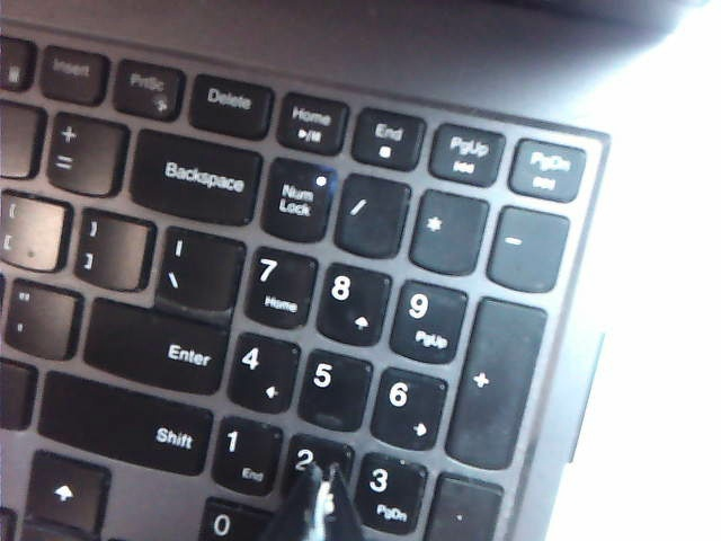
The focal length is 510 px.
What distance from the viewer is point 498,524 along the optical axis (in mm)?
105

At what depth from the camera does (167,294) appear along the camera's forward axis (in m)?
0.109

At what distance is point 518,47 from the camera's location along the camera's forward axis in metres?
0.097

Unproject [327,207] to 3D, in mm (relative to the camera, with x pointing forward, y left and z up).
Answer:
(104, 8, 12)

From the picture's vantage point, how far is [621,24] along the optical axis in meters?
0.096

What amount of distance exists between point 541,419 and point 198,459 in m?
0.073

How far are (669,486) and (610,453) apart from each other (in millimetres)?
16

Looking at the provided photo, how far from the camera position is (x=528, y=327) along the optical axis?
10.1 centimetres

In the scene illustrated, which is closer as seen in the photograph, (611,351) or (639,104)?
(639,104)

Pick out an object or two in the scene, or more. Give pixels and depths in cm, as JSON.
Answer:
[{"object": "keypad", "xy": [338, 338], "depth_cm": 10.6}]

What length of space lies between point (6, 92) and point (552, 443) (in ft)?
0.446

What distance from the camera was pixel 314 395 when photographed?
0.107 m

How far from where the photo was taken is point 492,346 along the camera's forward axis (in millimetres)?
103

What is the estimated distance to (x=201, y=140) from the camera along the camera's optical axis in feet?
0.348

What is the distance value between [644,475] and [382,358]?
2.85 inches

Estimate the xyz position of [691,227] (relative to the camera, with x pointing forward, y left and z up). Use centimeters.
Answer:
(11.6, -7.3, 0.9)
